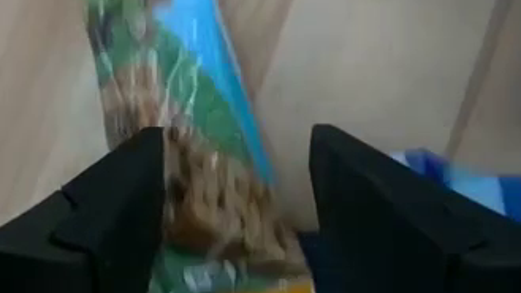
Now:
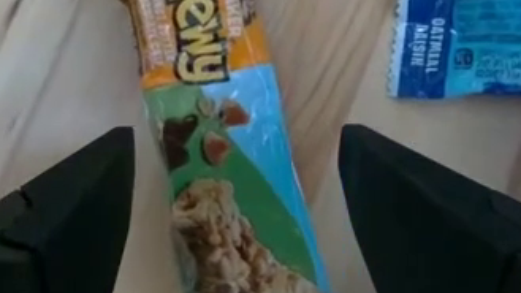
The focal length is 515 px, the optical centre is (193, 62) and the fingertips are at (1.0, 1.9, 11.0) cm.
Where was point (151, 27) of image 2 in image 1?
out of view
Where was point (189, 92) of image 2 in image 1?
out of view
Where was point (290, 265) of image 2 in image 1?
[220, 142]
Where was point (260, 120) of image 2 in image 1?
out of view
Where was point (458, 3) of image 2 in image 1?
out of view
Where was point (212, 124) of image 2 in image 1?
[138, 3]
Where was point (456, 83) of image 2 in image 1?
out of view
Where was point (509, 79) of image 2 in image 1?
out of view
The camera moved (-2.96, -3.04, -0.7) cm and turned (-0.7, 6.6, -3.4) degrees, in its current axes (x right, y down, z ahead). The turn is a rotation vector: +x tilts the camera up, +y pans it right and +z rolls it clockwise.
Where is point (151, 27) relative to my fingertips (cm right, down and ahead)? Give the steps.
Match in image 1: out of view, so can't triangulate
Depth ~ 12.5 cm
Right of the camera = (x - centre x) * depth / focal length = (151 - 193) * 12.5 / 515 = -1.0 cm
Down from the camera = (y - centre y) * depth / focal length = (27 - 62) * 12.5 / 515 = -0.8 cm
From the fingertips = (right, down, depth) - fingertips = (-1.0, -0.8, 12.5) - (1.0, 1.9, 11.0) = (-2.0, -2.7, 1.5) cm
Is that point where the fingertips would close? no
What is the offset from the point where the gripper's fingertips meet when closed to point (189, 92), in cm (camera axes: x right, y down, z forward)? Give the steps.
Match in image 1: out of view, so can't triangulate
Depth ~ 12.2 cm
Right of the camera = (x - centre x) * depth / focal length = (189 - 193) * 12.2 / 515 = -0.1 cm
Down from the camera = (y - centre y) * depth / focal length = (92 - 62) * 12.2 / 515 = 0.7 cm
From the fingertips = (right, down, depth) - fingertips = (-0.1, 0.7, 12.2) - (1.0, 1.9, 11.0) = (-1.1, -1.2, 1.2) cm
Is that point where the fingertips would close? no
